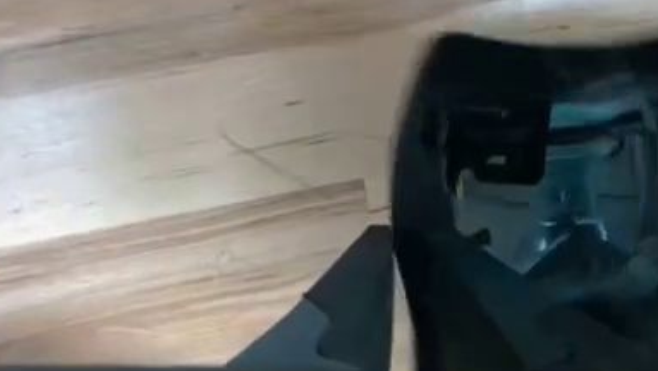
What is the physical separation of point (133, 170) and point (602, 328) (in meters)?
0.101

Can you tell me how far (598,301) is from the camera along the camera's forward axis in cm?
12.6

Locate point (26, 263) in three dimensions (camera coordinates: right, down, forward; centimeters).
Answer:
(-7.0, 1.8, 13.4)

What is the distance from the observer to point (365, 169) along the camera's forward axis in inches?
5.12

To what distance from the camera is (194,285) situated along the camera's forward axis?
0.454 feet

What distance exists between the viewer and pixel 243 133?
4.95 inches

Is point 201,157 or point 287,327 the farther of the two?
point 201,157

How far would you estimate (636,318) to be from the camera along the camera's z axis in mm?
124

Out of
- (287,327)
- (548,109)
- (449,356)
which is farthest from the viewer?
(548,109)

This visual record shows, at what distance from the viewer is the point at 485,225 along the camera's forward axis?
12.6 cm

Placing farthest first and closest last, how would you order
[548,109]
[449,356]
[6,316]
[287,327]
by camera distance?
[6,316]
[548,109]
[449,356]
[287,327]

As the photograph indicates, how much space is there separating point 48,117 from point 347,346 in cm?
9.3

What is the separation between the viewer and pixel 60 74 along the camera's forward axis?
120 millimetres

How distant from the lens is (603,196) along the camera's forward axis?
0.408 ft

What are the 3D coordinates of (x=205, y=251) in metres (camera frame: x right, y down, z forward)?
(-0.029, 0.016, 0.135)

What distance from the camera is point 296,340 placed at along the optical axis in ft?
0.206

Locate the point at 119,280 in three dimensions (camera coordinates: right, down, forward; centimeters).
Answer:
(-5.0, 2.3, 13.7)

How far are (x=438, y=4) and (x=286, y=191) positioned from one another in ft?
0.179

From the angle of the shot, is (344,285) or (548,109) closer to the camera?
(344,285)

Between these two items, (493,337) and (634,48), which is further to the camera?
(634,48)

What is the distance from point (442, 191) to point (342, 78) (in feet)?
0.109
